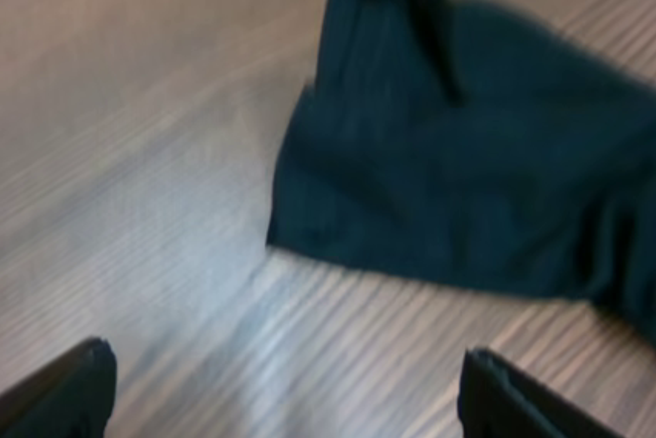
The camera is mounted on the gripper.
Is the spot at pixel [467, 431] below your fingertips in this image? Yes.
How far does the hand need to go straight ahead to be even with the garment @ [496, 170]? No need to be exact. 198 mm.
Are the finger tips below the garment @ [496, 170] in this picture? Yes.
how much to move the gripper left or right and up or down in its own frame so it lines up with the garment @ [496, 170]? 121 mm right, 47 mm down.
